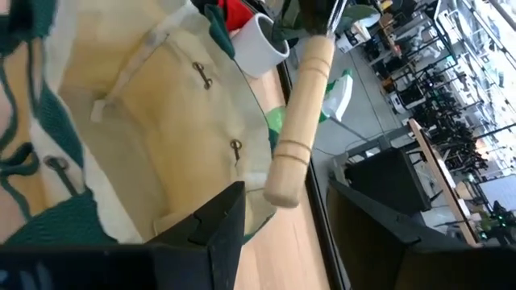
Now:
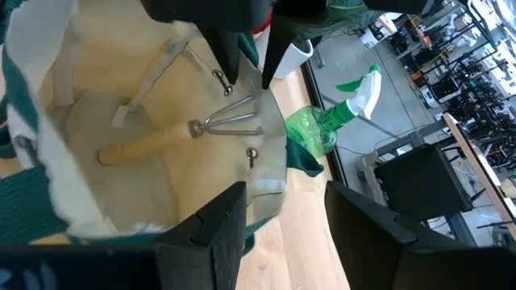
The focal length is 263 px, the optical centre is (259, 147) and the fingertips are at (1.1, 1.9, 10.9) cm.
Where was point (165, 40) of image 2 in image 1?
[146, 31]
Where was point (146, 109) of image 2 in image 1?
[124, 103]
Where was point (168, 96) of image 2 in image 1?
[147, 88]
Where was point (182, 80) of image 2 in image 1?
[162, 72]
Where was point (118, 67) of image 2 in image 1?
[95, 58]
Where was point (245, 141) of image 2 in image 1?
[228, 133]
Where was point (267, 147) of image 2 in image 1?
[250, 139]
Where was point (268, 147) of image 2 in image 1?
[251, 139]
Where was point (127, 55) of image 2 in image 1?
[104, 46]
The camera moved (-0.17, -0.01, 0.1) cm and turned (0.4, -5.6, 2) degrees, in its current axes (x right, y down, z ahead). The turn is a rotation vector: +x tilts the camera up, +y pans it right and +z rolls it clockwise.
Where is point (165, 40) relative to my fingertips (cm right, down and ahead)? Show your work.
Same point in image 1: (146, 31)
Lens distortion: small
With the camera's turn undone = (146, 31) rotated by (-0.4, 5.6, -2) degrees = (172, 41)
Shift in x = 172 − 165 = 7 px, too small to triangulate
Estimated depth ≈ 22.2 cm
Right of the camera = (x − centre x) × depth / focal length = (165 − 259) × 22.2 / 263 = -7.9 cm
Down from the camera = (y − centre y) × depth / focal length = (40 − 147) × 22.2 / 263 = -9.0 cm
Offset = (right, down, depth) − fingertips = (-7.9, -9.0, 22.2) − (1.1, 1.9, 10.9) = (-9.0, -10.9, 11.3) cm
Is that point where the fingertips would close? no
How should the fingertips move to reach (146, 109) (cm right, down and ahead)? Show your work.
Same point in image 1: (124, 103)
Lens distortion: small
With the camera's turn undone = (124, 103) rotated by (-0.4, 5.6, -2) degrees = (154, 111)
Shift in x = 154 − 146 = 8 px, too small to triangulate
Estimated depth ≈ 27.7 cm
Right of the camera ≈ -12.1 cm
Down from the camera ≈ -3.9 cm
Offset = (right, down, depth) − fingertips = (-12.1, -3.9, 27.7) − (1.1, 1.9, 10.9) = (-13.2, -5.8, 16.8) cm
Is that point where the fingertips would close? no
